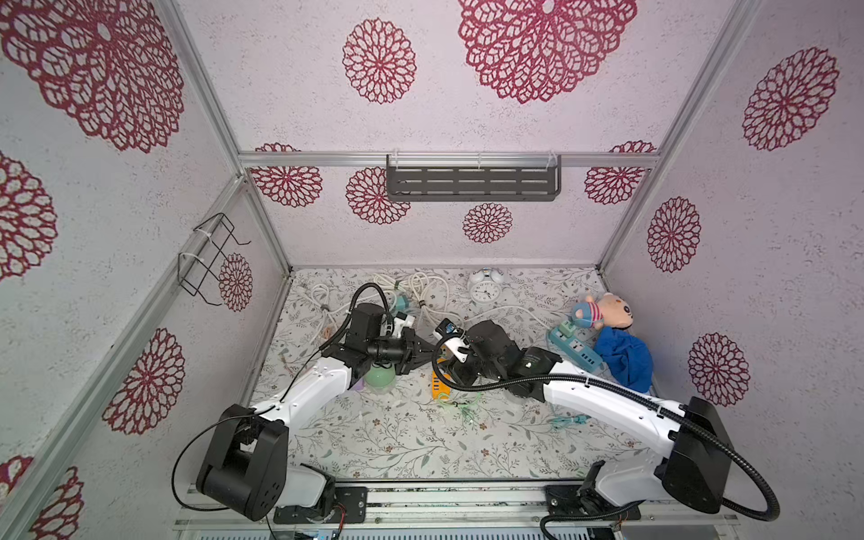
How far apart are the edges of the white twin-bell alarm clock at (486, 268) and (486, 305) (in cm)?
13.0
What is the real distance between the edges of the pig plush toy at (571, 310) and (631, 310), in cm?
17.5
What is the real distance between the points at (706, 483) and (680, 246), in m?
0.709
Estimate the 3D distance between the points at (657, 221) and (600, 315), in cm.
32.7
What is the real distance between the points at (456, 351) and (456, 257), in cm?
64.0
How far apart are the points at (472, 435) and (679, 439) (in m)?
0.518
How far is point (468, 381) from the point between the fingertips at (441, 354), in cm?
10.4
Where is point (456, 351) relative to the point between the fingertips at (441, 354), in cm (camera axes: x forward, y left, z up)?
-10.1, -2.9, 2.4
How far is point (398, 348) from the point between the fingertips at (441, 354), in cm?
11.4
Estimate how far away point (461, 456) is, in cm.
82.8
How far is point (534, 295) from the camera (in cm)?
116.0
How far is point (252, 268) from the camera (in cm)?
105.7
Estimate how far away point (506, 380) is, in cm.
58.8
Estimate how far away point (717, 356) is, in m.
0.798
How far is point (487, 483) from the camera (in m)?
0.795
